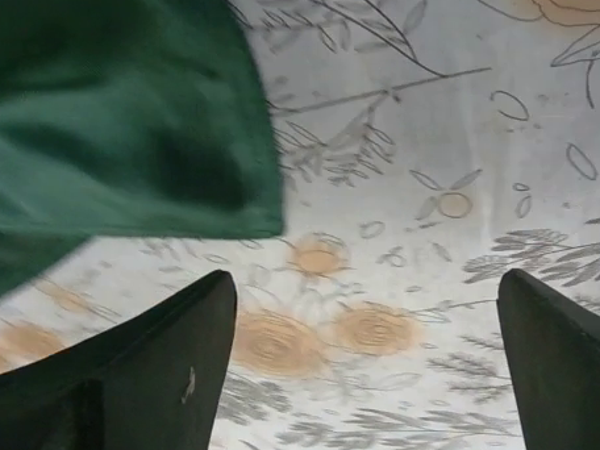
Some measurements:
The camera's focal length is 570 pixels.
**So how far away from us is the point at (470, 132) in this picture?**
137 mm

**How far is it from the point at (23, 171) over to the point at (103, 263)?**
48 mm

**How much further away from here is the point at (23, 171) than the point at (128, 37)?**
33 mm

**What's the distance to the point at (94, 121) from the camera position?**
156 mm

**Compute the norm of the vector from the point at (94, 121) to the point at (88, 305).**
93 mm

